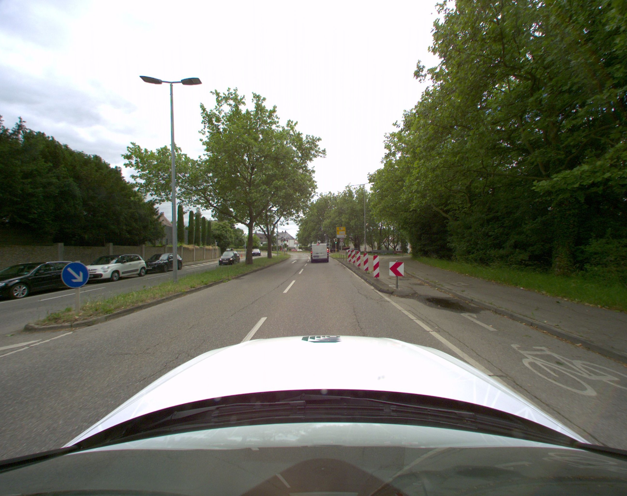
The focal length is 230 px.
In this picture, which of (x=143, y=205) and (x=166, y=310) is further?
(x=143, y=205)

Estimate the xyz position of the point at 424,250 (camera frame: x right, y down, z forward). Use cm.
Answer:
(1072, 40, 2353)

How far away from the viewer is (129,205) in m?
20.8

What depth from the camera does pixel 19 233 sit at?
12949 millimetres

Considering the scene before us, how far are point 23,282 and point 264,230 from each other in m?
21.9

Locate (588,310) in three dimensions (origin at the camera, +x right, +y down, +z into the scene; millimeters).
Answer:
(5792, 1338, 5013)

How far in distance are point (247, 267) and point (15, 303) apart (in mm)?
11011

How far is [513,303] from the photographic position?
230 inches

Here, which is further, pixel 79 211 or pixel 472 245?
pixel 79 211

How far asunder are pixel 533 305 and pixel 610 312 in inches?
46.3

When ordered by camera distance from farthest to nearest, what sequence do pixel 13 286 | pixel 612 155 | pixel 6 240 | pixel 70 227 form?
pixel 70 227 → pixel 6 240 → pixel 13 286 → pixel 612 155

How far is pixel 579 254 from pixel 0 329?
17.1 m

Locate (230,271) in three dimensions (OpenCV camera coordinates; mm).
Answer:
(-5304, 1518, 14285)

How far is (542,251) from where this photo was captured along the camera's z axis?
10100mm

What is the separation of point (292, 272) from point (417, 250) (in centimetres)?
1457

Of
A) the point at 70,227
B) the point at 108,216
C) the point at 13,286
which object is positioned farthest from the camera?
the point at 108,216

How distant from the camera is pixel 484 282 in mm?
8882

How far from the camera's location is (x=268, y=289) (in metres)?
8.96

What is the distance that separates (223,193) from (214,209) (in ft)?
21.9

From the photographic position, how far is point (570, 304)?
548 cm

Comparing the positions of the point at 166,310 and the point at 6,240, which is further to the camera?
the point at 6,240

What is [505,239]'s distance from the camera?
11.5 metres

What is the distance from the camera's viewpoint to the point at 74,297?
356 inches
